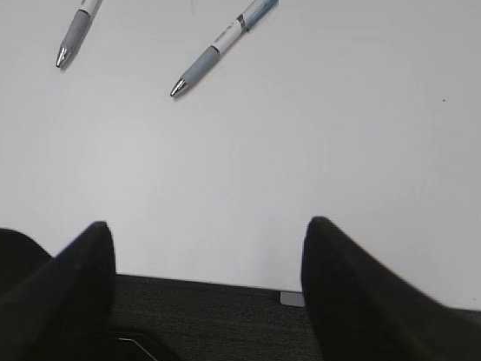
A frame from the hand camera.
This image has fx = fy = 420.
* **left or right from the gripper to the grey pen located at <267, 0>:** Right
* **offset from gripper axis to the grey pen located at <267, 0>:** 5.5 cm to the right / 4.8 cm up
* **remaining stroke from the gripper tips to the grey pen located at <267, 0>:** 28.8 cm
